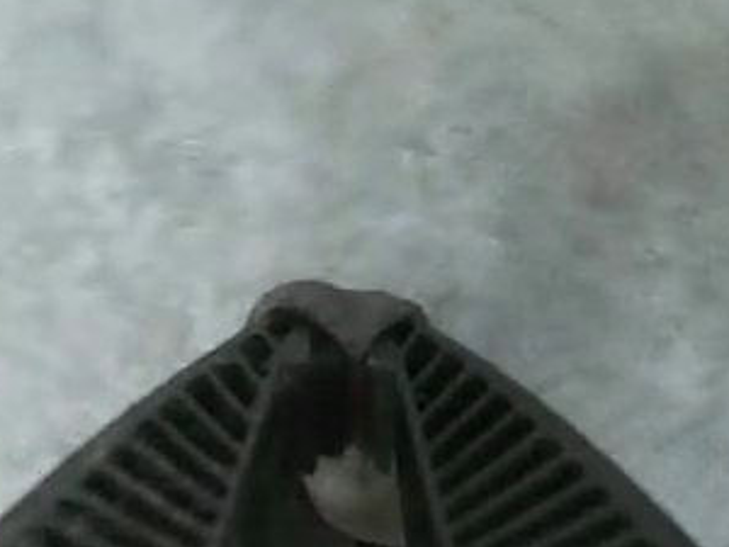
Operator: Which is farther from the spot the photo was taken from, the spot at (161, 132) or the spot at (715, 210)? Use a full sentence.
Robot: Between the spot at (161, 132) and the spot at (715, 210), the more distant from the lens is the spot at (161, 132).
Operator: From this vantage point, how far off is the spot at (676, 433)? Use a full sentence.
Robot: Along the camera's viewing axis, the spot at (676, 433) is 14.8cm out.
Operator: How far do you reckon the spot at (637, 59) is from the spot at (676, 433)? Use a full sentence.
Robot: The spot at (637, 59) and the spot at (676, 433) sit about 5.0cm from each other.
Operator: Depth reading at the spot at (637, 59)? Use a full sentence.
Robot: From the lens, the spot at (637, 59) is about 14.5cm away.
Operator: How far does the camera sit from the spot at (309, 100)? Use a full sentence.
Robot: The range from the camera to the spot at (309, 100) is 16.7cm.
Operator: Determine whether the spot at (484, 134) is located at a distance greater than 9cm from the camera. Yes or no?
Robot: Yes.
